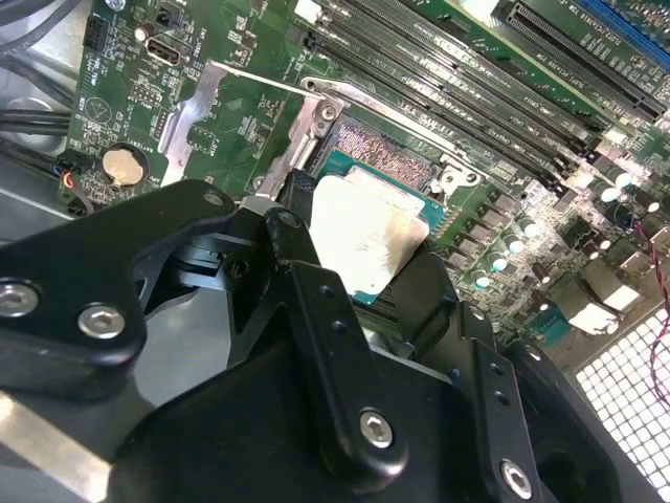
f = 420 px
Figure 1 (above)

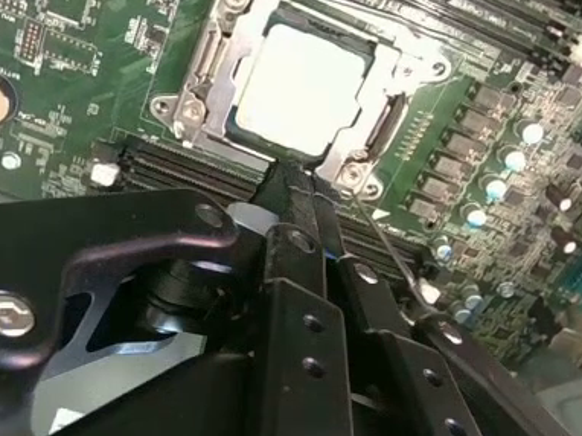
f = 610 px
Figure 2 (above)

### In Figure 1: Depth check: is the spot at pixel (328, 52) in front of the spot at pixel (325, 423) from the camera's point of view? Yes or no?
No

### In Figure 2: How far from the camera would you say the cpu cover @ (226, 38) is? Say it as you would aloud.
Twenty-two centimetres

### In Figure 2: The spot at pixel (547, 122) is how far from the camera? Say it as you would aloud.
Twenty-five centimetres

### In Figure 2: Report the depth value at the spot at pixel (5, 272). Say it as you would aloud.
Seven centimetres

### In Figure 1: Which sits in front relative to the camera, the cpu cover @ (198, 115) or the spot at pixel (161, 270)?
The spot at pixel (161, 270)

